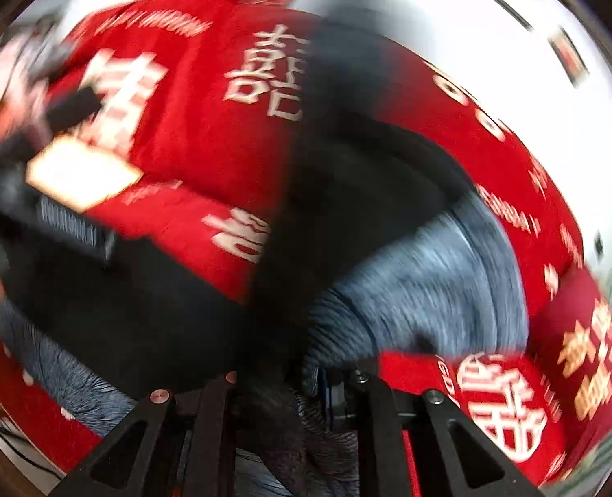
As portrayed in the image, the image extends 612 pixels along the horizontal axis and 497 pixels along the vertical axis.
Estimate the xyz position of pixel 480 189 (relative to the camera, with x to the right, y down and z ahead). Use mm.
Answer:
(415, -147, 478)

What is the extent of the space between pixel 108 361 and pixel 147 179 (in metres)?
0.457

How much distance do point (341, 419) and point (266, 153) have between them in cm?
46.7

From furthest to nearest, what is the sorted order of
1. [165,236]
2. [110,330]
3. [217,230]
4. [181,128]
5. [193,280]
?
[181,128]
[217,230]
[165,236]
[193,280]
[110,330]

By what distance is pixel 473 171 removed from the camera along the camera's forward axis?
46.5 cm

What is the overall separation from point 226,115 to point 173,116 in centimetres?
13.8

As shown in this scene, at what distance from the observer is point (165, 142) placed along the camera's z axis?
46.5 cm

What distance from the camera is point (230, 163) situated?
18.44 inches

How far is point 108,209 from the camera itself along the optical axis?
30.7 centimetres

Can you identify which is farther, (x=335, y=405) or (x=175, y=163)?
(x=175, y=163)

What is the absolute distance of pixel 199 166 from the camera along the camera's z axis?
1.568 ft

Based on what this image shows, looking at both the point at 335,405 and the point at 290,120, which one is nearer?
the point at 335,405

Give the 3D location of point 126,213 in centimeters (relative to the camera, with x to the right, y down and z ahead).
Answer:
(-28.0, -6.0, 31.7)

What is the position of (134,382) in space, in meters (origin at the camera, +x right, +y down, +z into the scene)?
(-0.130, 0.100, 0.136)

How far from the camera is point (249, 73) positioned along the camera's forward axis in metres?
0.430

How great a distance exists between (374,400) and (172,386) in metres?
0.162

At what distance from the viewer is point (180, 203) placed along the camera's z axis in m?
0.409

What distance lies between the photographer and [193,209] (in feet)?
1.341

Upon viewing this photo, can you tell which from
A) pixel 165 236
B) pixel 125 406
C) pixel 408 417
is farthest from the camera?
pixel 165 236

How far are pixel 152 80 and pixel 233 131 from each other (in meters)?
0.294

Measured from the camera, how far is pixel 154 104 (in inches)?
17.50

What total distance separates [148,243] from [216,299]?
11.3 centimetres

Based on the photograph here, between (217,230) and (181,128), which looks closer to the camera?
(217,230)
